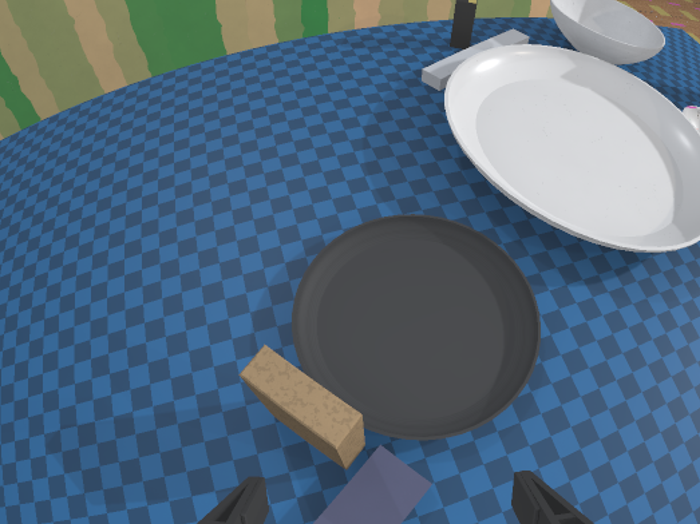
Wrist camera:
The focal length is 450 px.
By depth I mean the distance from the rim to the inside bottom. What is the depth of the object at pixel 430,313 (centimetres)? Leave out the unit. 1.0
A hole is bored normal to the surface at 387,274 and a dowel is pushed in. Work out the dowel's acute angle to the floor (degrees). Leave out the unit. 90
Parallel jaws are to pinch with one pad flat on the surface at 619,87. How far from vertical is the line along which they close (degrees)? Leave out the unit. 39
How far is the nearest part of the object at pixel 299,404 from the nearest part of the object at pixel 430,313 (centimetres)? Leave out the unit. 0.4
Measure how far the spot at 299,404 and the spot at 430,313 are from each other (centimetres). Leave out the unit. 11.9
